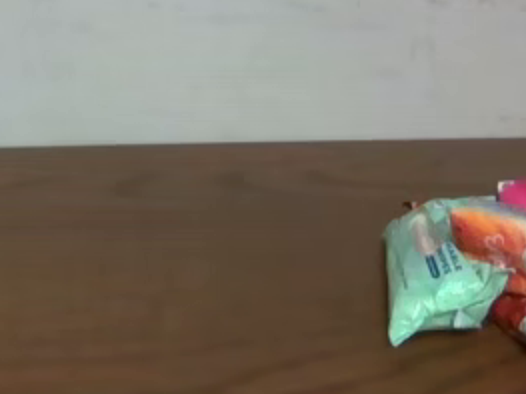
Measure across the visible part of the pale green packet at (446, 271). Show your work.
Actual size ≈ 6.4 cm
Endpoints: (388, 274), (502, 269)
Size in the image = sqrt((502 - 388)^2 + (274 - 269)^2) = 114 px
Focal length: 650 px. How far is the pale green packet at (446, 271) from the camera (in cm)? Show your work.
Depth = focal length * actual size / size in the image = 650 * 6.4 / 114 = 36.5 cm
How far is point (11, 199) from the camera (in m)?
0.524
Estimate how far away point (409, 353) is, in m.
0.367
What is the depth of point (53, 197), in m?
0.528
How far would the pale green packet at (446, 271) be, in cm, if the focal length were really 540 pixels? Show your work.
Depth = focal length * actual size / size in the image = 540 * 6.4 / 114 = 30.3 cm
